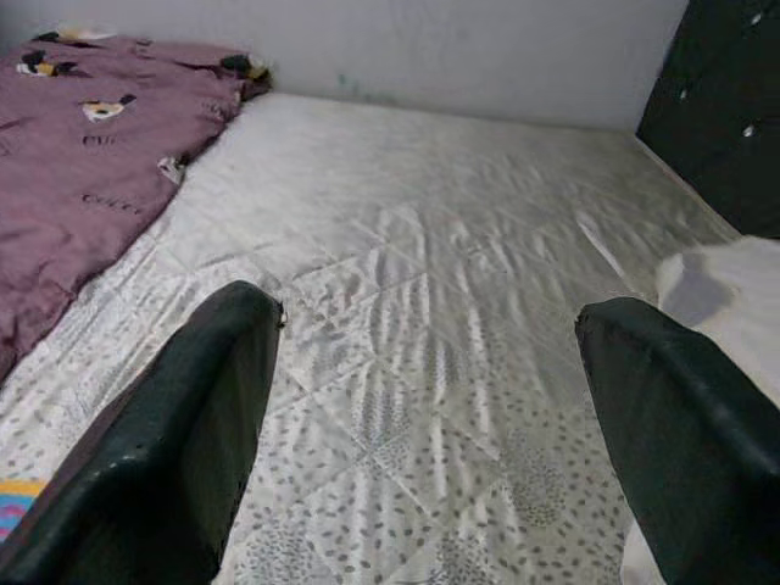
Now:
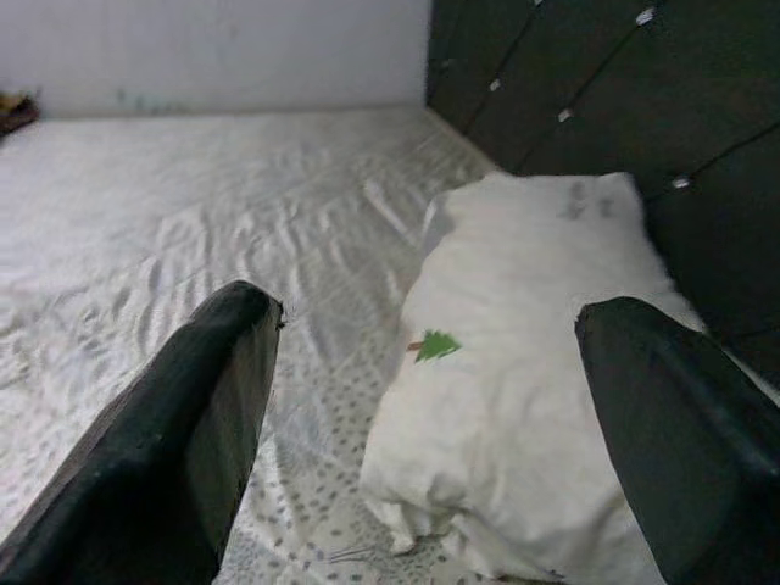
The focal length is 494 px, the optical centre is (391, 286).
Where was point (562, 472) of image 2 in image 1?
out of view
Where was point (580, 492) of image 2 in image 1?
out of view
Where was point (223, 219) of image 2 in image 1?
[438, 223]
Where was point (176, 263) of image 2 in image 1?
[399, 260]
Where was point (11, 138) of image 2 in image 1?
[247, 105]
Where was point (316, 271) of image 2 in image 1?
[535, 300]
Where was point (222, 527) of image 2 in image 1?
on the gripper
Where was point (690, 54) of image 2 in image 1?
out of view
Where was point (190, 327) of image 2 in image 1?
on the gripper
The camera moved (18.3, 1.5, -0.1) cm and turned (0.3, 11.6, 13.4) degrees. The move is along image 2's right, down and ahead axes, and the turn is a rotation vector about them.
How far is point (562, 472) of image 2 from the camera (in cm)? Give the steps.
Match in image 1: out of view, so can't triangulate
Depth ≈ 36.9 cm
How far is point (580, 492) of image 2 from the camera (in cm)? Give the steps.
Match in image 1: out of view, so can't triangulate
Depth ≈ 36.1 cm
